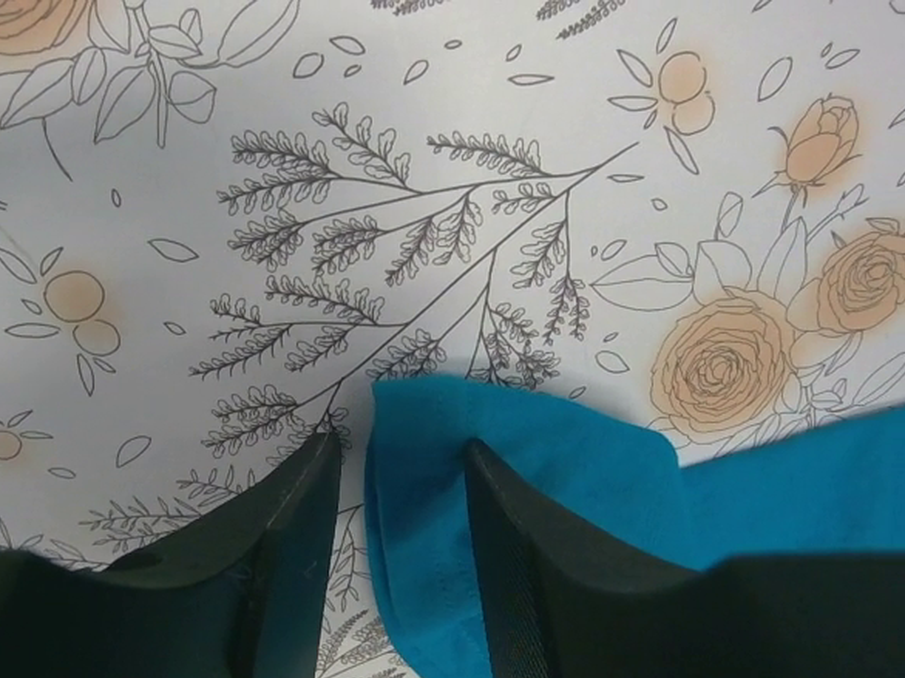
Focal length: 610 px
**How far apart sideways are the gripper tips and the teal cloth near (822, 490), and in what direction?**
right 12.2cm

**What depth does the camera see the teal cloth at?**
17.3cm

